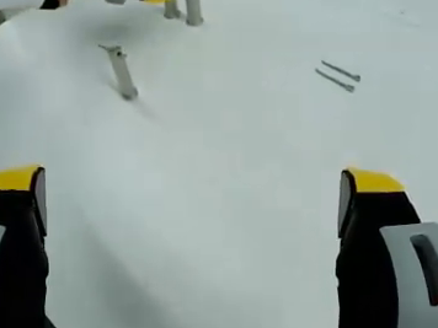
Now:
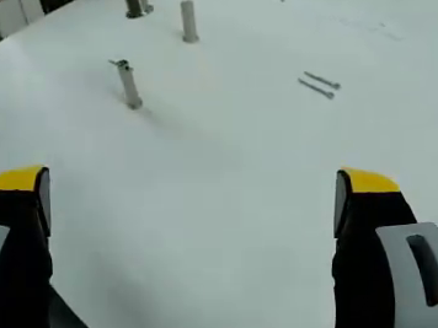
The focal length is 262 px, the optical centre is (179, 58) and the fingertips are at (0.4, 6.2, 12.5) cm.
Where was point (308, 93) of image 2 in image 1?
[325, 84]
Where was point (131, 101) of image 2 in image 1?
[125, 91]
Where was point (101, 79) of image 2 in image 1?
[94, 65]
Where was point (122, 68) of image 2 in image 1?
[113, 54]
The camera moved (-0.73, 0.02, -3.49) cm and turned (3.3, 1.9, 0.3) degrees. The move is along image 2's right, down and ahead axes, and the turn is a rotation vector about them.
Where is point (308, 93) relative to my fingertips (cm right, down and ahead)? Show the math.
Same point in image 1: (325, 84)
Lens distortion: too large to triangulate
Depth by eye: about 29.3 cm
Right of the camera: about 15.8 cm
Down from the camera: about 4.3 cm
From the fingertips = (right, down, depth) - fingertips = (15.8, 4.3, 29.3) - (0.4, 6.2, 12.5) = (15.4, -1.9, 16.8) cm
Between the fingers? no
